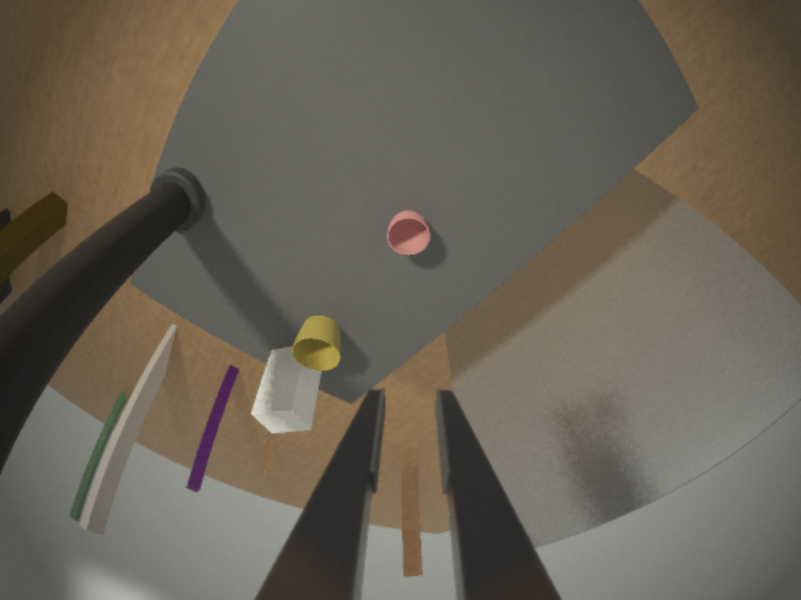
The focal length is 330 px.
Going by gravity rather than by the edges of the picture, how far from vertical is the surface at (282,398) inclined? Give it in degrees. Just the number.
0

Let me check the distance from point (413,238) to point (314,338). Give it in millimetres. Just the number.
242

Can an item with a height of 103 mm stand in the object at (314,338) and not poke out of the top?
No.

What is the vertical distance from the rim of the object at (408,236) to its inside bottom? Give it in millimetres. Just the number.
33

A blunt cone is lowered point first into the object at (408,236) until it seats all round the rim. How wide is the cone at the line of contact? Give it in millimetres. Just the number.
48

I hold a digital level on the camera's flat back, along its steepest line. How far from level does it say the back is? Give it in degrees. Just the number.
39

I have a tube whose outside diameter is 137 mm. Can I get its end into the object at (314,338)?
No.

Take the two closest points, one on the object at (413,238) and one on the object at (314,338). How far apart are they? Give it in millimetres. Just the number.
169

